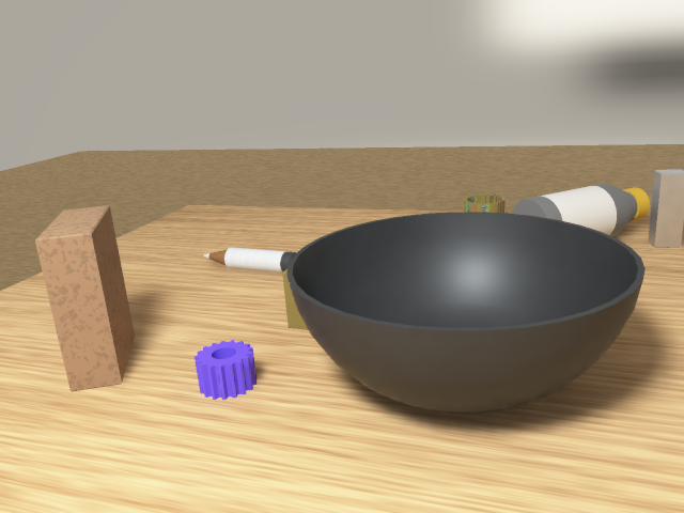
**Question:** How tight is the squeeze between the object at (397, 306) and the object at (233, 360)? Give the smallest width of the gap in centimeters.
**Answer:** 3.9 cm

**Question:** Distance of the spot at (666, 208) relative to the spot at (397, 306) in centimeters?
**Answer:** 27.0 cm

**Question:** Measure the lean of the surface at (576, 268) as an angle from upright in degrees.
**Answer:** 20 deg

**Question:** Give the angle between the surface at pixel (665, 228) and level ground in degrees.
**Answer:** 90 deg

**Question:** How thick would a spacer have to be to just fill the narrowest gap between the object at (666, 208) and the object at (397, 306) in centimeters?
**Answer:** 18.4 cm

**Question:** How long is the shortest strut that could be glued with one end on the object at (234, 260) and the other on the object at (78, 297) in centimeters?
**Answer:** 13.1 cm

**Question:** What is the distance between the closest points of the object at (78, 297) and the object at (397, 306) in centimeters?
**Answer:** 10.6 cm

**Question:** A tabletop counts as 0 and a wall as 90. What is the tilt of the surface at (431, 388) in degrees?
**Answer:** 59 deg

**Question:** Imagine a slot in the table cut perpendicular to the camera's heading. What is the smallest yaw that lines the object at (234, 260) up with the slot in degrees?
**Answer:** 24 deg

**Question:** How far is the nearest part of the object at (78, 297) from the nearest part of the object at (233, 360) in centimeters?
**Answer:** 4.9 cm

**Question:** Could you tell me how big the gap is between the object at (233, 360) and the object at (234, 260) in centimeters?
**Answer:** 15.7 cm

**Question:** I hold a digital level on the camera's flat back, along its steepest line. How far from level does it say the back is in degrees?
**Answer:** 71 deg

